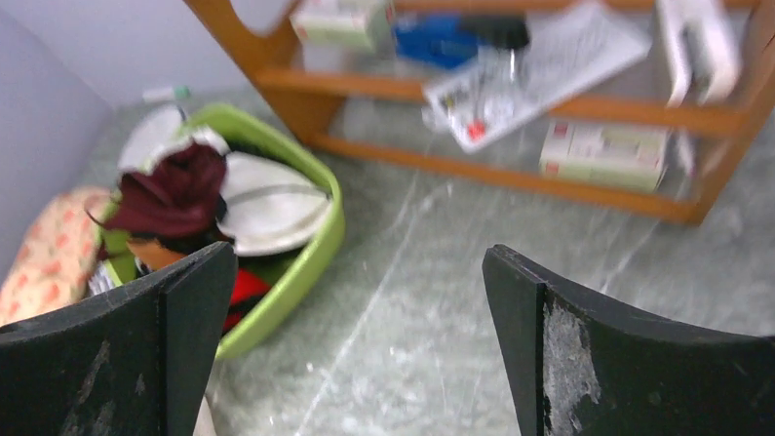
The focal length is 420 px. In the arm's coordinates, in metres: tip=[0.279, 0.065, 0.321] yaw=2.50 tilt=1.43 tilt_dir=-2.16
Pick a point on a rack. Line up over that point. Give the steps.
Rack: pixel (739, 114)
Going straight down, the gripper lands at: (482, 384)
Error right in the picture ~ 0.211 m
Error up in the picture ~ 0.138 m
Picture right, in the arm's axes = (cos(yaw), sin(yaw)) = (cos(2.50), sin(2.50)) = (-0.801, 0.598)
Picture up, in the arm's axes = (-sin(yaw), cos(yaw)) = (-0.598, -0.801)
Move = error right * picture right + error up * picture up = 0.211 * (-0.801, 0.598) + 0.138 * (-0.598, -0.801) = (-0.252, 0.016) m
New position = tip + move = (0.279, 0.065) + (-0.252, 0.016) = (0.027, 0.081) m
Distance to move = sqrt((-0.252)**2 + 0.016**2) = 0.253 m
Already lined up (within 0.02 m)? 0.253 >= 0.02, so no
